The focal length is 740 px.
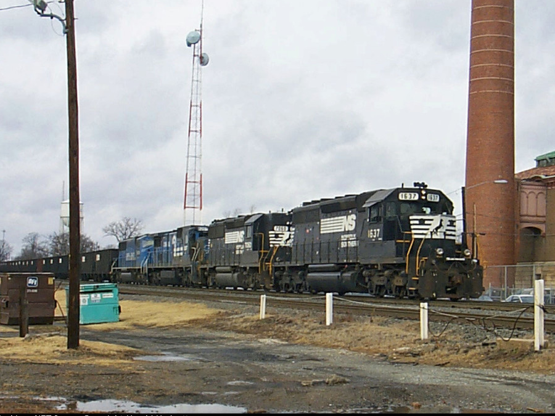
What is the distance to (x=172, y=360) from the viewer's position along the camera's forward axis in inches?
578

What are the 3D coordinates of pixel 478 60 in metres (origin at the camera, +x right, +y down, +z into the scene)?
(13.80, -10.13, 51.05)

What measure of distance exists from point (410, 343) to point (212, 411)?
25.4ft

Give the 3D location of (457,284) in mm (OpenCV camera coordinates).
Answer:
(6318, 2688, 26116)

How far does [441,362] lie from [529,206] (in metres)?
45.4

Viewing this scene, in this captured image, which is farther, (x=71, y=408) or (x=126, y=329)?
(x=126, y=329)

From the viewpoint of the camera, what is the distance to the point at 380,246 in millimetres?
27626

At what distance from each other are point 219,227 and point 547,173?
2840 centimetres

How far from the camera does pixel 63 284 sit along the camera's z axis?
2395 inches

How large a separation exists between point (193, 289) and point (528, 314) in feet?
84.0

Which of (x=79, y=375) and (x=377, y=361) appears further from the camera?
(x=377, y=361)

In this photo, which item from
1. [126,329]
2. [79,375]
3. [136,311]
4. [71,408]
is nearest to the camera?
[71,408]

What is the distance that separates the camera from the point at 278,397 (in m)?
10.0

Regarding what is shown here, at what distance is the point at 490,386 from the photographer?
10669 millimetres

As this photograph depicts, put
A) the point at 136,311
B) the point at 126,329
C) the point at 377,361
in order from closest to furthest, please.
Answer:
the point at 377,361 → the point at 126,329 → the point at 136,311

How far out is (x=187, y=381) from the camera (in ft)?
38.3

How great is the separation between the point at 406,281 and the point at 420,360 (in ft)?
40.0

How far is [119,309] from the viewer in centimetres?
2575

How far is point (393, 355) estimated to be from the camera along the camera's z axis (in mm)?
14915

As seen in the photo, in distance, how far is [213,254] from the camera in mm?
44260

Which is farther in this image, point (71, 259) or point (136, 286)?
point (136, 286)

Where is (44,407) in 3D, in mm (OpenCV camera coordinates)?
(-2826, 2425, 8984)

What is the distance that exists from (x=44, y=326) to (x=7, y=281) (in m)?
1.92
